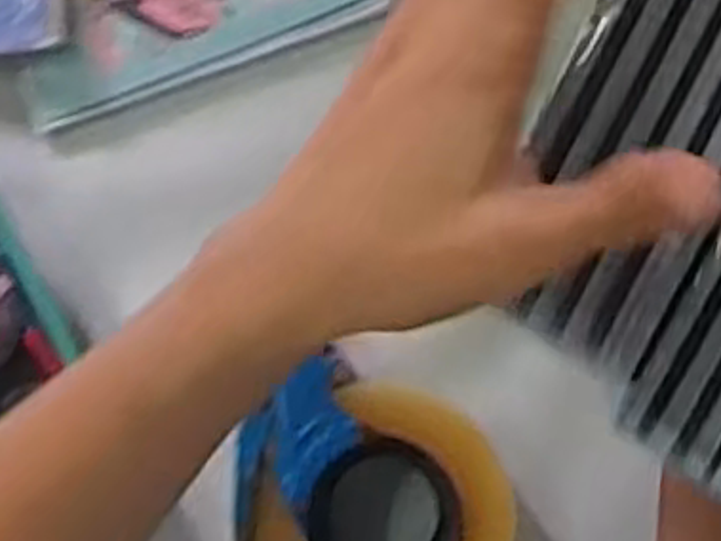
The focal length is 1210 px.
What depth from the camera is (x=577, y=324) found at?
34.8cm

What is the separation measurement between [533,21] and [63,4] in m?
0.491

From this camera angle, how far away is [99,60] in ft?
2.406

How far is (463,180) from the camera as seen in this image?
29.3 centimetres

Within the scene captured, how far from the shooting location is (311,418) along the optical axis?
634 millimetres

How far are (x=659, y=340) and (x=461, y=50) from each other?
0.114 m

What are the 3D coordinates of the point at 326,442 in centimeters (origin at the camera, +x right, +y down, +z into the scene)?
(-1.6, 8.6, 63.3)

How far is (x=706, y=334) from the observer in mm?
350

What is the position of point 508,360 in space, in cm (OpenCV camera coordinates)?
(8.5, 5.1, 69.6)

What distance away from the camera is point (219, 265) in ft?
1.054

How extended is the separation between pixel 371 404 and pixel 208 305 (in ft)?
1.069

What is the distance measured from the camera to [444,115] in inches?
11.60

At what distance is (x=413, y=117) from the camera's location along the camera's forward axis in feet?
0.975

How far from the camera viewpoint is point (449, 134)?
0.294 meters

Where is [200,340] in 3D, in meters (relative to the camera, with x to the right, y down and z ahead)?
(-0.040, 0.017, 0.318)

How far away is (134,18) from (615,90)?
1.503 feet
